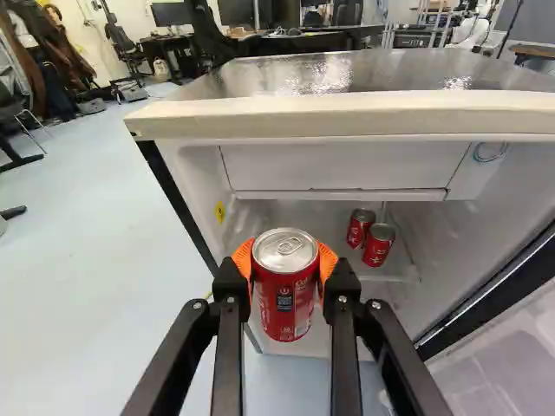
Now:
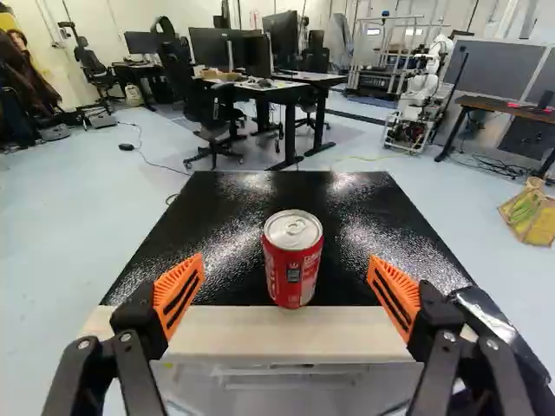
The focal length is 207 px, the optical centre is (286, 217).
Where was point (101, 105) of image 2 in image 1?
[133, 78]
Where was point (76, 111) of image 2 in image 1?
[110, 85]
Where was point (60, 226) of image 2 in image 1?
[102, 183]
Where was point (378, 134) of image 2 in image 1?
hidden
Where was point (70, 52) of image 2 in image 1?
[101, 29]
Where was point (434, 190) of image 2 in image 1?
hidden
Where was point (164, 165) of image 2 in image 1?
hidden
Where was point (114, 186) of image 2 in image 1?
hidden
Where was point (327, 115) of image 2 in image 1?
hidden
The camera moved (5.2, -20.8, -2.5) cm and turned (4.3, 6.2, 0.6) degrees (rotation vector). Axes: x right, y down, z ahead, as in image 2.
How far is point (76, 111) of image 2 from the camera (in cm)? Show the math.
In image 1: (110, 85)
Lens distortion: too large to triangulate
Estimated depth ~ 321.0 cm
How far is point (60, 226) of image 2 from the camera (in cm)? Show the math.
In image 1: (102, 183)
Lens distortion: too large to triangulate
Estimated depth ~ 151.4 cm
